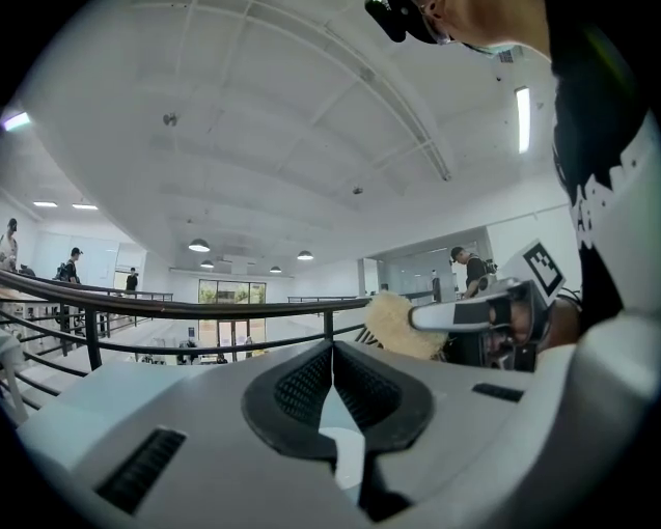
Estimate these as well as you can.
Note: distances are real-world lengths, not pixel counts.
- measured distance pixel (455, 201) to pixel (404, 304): 3.9 metres
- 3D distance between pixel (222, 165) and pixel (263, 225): 2.4 metres
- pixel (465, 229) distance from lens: 2.6 metres
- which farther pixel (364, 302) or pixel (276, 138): pixel (276, 138)
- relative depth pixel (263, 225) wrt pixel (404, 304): 4.7 metres
